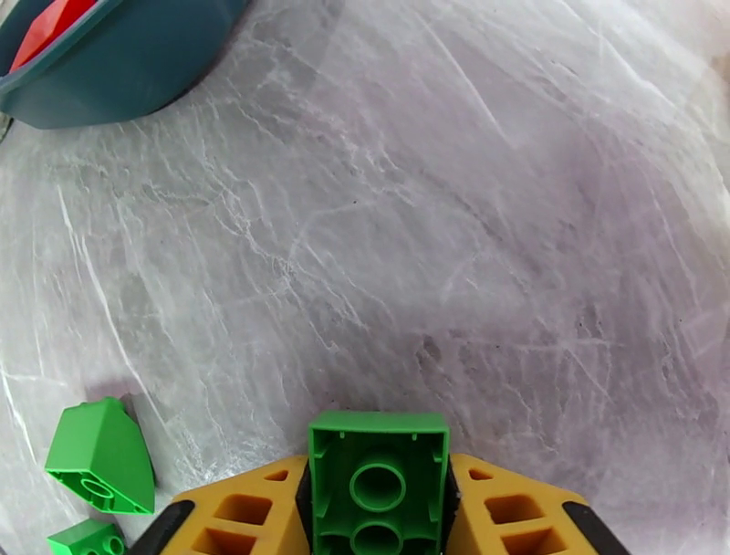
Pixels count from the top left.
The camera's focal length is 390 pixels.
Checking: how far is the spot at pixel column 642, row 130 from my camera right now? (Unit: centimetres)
10.8
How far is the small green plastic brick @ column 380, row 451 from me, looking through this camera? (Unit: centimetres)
8.0
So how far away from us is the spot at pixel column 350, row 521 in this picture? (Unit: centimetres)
7.6
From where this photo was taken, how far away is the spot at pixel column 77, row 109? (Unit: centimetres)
9.7
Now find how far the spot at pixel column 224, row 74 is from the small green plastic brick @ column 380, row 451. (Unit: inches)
5.5
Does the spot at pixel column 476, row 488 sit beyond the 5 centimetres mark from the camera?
yes
